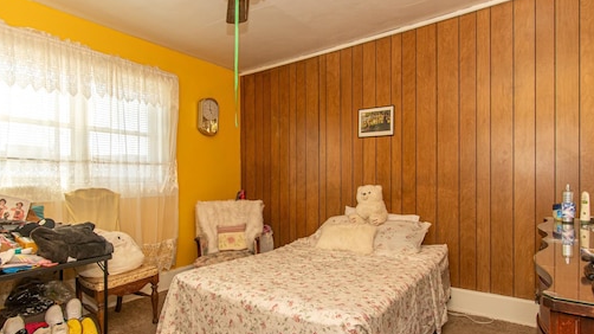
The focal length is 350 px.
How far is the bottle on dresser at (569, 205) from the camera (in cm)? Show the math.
Endpoints: (567, 183), (569, 223)
Physical span ≈ 23.9 cm
Apparent span = √((569 − 567)² + (223 − 183)²) = 40 px
Distance from the camera = focal length × physical span ÷ apparent span = 350 × 23.9 ÷ 40 = 209.1 cm
